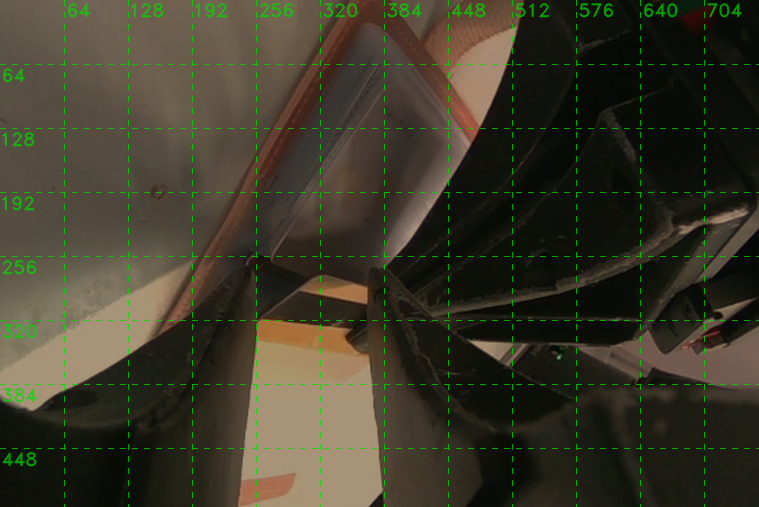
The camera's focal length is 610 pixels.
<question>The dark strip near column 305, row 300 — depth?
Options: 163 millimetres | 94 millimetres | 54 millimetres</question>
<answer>163 millimetres</answer>
